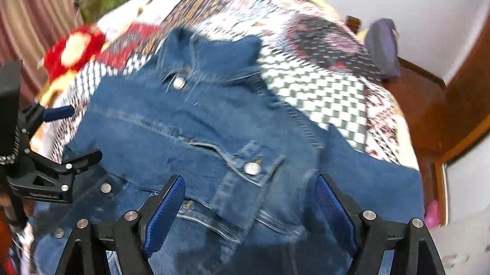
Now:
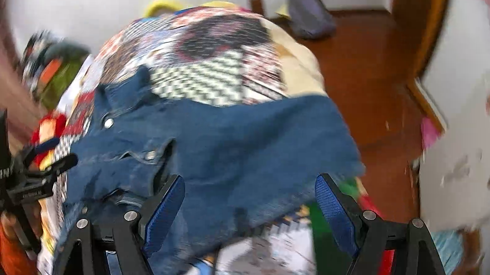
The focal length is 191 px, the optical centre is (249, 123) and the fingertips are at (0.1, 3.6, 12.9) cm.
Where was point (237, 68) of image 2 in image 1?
[359, 102]
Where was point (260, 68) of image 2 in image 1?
[381, 116]
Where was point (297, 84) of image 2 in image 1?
[404, 150]
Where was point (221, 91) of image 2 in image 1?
[342, 123]
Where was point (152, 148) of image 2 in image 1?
[253, 157]
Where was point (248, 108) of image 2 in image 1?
[378, 163]
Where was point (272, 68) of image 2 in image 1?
[390, 122]
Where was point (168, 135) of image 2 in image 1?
[281, 150]
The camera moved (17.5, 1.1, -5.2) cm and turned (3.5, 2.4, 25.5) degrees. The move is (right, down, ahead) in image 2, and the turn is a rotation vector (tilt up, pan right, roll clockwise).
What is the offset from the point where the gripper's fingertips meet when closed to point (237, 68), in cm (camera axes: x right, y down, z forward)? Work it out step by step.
In image 1: (359, 102)
Lens distortion: too large to triangulate
Depth ≈ 35.6 cm
Right of the camera ≈ -2.3 cm
Down from the camera ≈ -10.7 cm
Offset = (right, down, depth) − fingertips = (-2.3, -10.7, 35.6) − (0.1, 3.6, 12.9) = (-2.4, -14.3, 22.7) cm
If I closed now, would that point be between the fingertips? no
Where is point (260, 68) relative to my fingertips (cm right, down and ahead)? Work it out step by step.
In image 1: (381, 116)
Lens distortion: too large to triangulate
Depth ≈ 33.7 cm
Right of the camera ≈ 1.9 cm
Down from the camera ≈ -10.0 cm
Offset = (right, down, depth) − fingertips = (1.9, -10.0, 33.7) − (0.1, 3.6, 12.9) = (1.8, -13.6, 20.8) cm
If I closed now, would that point be between the fingertips? no
